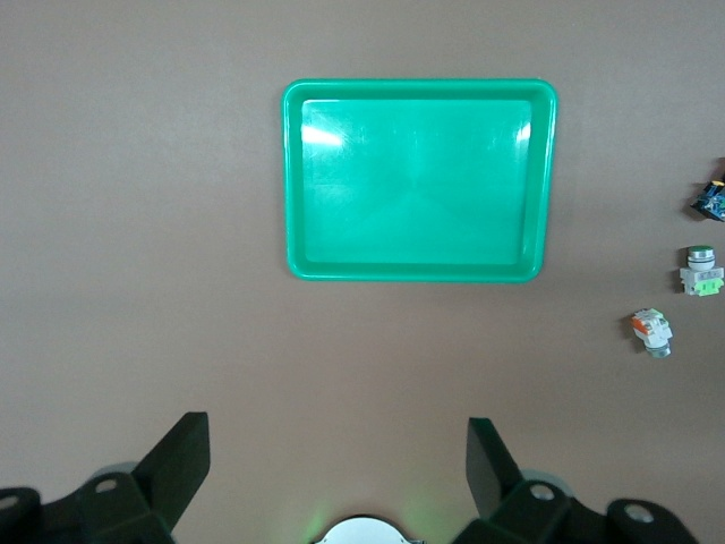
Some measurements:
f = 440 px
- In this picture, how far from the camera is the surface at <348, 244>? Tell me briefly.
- Seen from the camera, the surface at <348, 244> lies at a depth of 60.6 centimeters.
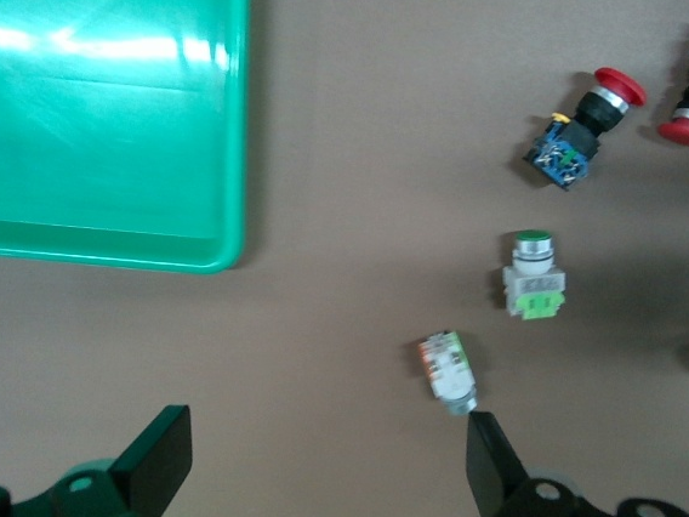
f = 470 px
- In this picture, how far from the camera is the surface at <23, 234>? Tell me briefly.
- Seen from the camera, the surface at <23, 234> lies at a depth of 35.8 centimeters.
